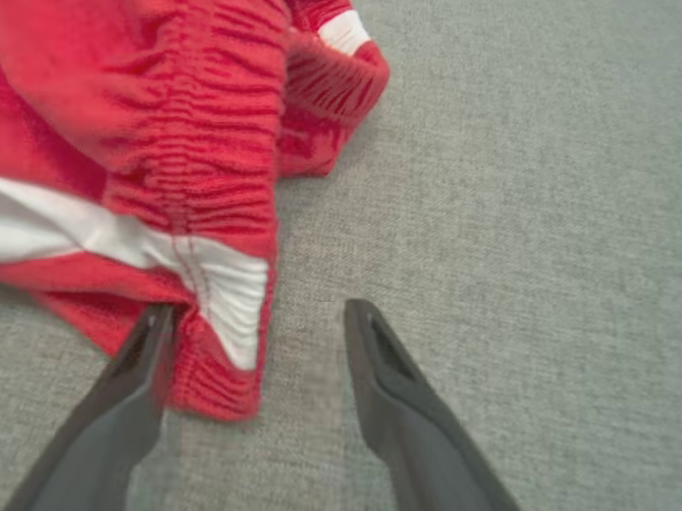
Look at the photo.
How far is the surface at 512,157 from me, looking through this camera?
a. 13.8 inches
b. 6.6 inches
b.
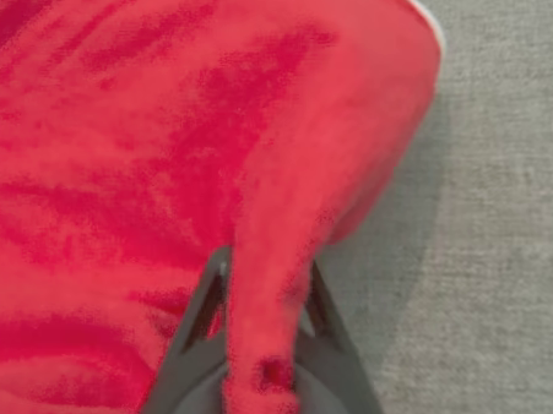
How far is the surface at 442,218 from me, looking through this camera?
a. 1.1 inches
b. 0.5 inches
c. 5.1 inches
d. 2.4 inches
c.
